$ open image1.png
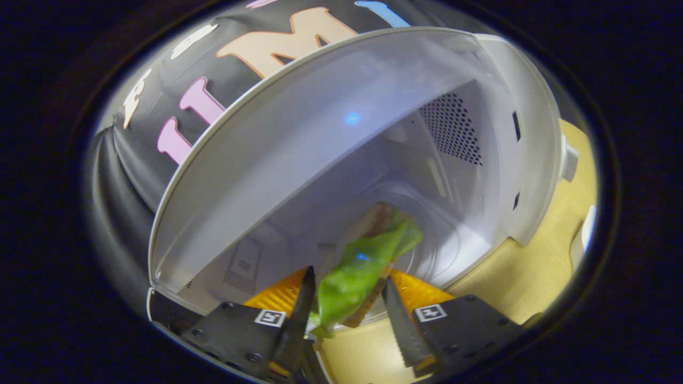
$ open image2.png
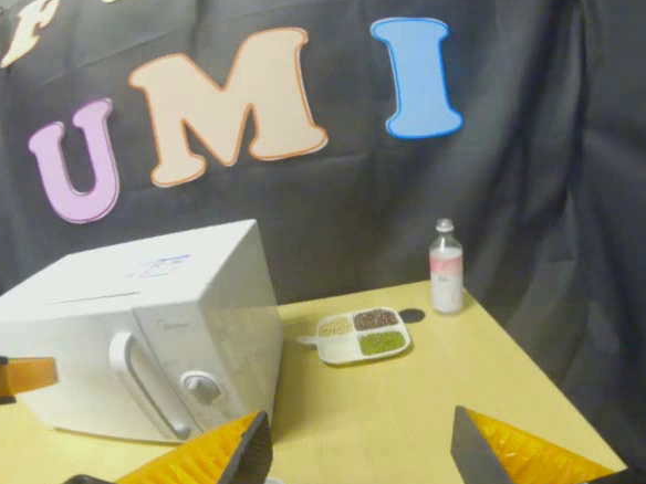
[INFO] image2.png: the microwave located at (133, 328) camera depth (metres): 0.30
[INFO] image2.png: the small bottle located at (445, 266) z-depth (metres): 0.56
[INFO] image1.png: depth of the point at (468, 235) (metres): 0.15
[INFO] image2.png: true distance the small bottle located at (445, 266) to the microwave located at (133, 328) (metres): 0.47
